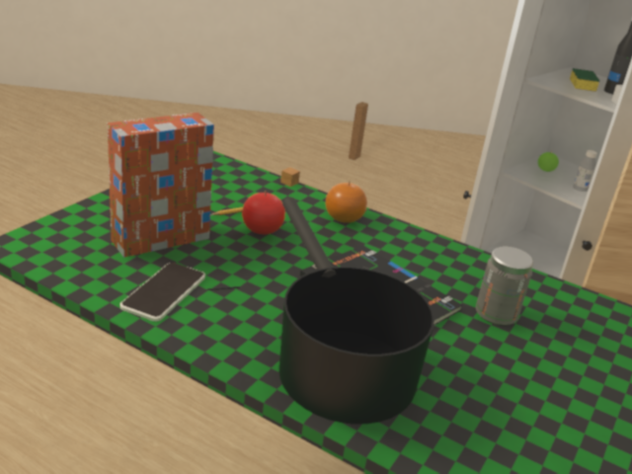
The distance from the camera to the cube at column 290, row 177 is 1.496 m.
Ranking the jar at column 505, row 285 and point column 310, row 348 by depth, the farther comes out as the jar at column 505, row 285.
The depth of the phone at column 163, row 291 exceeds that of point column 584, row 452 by 0.190 m.
